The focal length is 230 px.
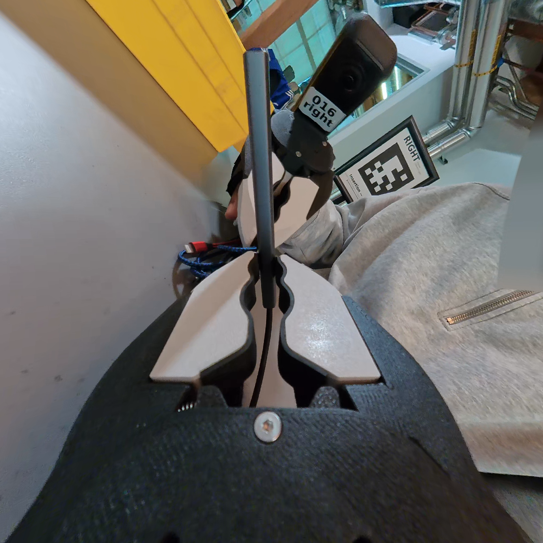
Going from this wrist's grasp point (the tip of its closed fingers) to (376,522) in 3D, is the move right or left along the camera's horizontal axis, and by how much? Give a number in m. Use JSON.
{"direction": "right", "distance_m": 0.019}

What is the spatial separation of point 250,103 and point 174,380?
0.099 m

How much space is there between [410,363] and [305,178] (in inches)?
7.23

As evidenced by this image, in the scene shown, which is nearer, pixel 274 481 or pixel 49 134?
pixel 274 481

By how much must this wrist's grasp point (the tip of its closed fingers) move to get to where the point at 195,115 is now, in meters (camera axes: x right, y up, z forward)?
(-0.100, 0.198, 0.159)

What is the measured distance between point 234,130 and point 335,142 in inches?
116.32

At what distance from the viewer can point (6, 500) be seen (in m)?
0.061

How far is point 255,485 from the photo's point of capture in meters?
0.042

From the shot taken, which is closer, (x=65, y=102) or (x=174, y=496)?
(x=174, y=496)

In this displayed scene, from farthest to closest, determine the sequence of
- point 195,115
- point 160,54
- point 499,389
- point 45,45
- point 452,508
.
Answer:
point 195,115 → point 160,54 → point 499,389 → point 45,45 → point 452,508

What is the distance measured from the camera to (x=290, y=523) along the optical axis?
38mm

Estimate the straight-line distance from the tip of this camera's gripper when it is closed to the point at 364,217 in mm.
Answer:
346

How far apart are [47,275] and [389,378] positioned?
130 mm

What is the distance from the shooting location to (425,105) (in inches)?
104.35

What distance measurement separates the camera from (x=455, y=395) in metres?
0.228

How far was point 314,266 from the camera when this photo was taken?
456mm

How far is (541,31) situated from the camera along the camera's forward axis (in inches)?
72.11

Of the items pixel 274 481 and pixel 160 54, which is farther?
pixel 160 54

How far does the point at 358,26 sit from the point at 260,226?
0.498ft

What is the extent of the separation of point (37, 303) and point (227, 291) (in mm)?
70

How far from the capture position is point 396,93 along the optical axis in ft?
8.639

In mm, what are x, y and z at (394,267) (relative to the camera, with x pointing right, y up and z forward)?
(171, 6, 316)

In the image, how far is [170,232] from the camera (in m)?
0.170

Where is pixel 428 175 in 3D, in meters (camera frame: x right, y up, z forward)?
(0.575, 0.351, 0.836)

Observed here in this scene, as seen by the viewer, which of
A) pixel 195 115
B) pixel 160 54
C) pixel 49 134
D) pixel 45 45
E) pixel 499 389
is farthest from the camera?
pixel 195 115

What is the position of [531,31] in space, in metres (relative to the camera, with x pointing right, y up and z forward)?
(2.152, 1.986, 1.886)

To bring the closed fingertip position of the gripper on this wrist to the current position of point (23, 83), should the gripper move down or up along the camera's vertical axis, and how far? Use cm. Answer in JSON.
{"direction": "up", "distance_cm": 9.1}
